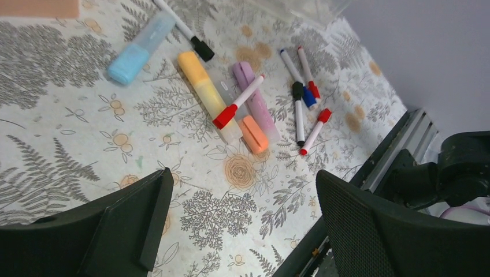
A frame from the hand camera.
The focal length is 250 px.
Which way, rightward or leftward in the camera's view, must the orange highlighter @ (195,71) be slid to knock into the red-capped marker @ (325,113)?
=> Rightward
Claim one: the blue pen @ (126,66) sits left of the red-capped marker @ (325,113). Claim two: the blue pen @ (126,66) sits right of the red-capped marker @ (325,113). Which claim is true, the second claim or the first claim?
=> The first claim
In 'from the camera, the purple highlighter @ (242,68) is on the ___ of the blue pen @ (126,66)', which option is incorrect, left or right?
=> Left
Starting at the camera, which would the arm touch after the shorter straight move, the red-capped marker @ (325,113) or the blue pen @ (126,66)?
=> The blue pen
